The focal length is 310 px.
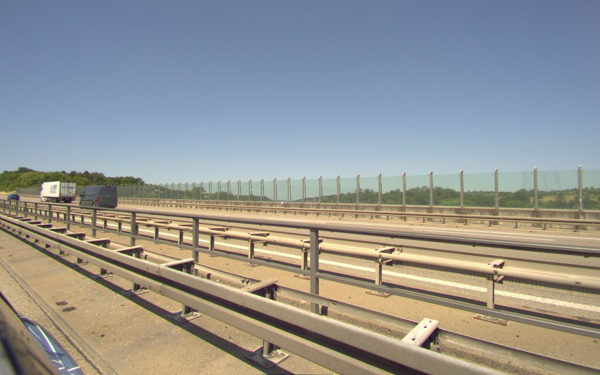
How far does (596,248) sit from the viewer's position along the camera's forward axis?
10.5 metres

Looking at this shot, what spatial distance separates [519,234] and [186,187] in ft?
130

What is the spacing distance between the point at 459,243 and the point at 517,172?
11665 mm

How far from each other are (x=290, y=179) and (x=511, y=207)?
1854 centimetres

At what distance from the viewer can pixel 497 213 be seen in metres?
19.6

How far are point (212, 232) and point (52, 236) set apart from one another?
9.24ft

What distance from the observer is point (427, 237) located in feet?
42.4

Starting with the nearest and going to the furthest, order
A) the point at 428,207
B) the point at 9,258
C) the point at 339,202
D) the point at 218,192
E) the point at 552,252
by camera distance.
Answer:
the point at 9,258, the point at 552,252, the point at 428,207, the point at 339,202, the point at 218,192

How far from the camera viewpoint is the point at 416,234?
1385 cm

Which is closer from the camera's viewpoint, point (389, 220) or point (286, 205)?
point (389, 220)

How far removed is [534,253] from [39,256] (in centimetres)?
1284

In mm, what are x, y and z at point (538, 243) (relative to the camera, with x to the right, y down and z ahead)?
(9024, 2045, 11569)

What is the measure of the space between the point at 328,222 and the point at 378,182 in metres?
6.42

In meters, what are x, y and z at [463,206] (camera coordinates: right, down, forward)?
(11.37, 1.30, 21.03)

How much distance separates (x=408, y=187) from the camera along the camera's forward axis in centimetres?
2385

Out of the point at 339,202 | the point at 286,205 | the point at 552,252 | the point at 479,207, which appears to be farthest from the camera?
the point at 286,205

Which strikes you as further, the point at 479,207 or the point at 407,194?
the point at 407,194

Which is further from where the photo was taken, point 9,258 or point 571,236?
point 571,236

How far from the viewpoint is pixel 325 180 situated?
28534 mm

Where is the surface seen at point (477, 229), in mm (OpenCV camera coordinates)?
(10354, 2388, 17744)

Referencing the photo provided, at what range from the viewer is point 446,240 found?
11.9m

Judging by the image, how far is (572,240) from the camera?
12.9 meters

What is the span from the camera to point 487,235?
47.9 feet
